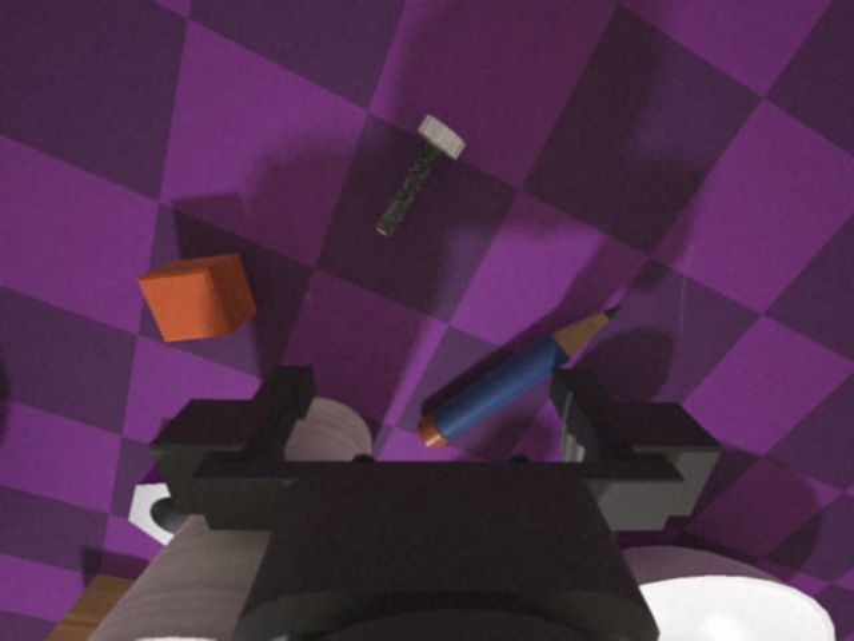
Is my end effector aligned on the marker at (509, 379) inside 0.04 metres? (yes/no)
Yes.
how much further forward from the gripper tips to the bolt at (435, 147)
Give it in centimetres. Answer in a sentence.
Along where the gripper points, the separation between its tips and the bolt at (435, 147) is 1.2 centimetres.
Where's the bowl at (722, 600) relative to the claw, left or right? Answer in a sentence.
From the hand's current position, the bowl at (722, 600) is to the right.
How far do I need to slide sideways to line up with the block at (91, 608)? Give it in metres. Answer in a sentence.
Taken left-right from the claw, the block at (91, 608) is located 0.177 metres to the left.
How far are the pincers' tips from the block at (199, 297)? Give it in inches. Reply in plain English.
Straight-line range from the fingertips to the block at (199, 297): 3.2 inches.
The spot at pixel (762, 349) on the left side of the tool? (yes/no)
No.
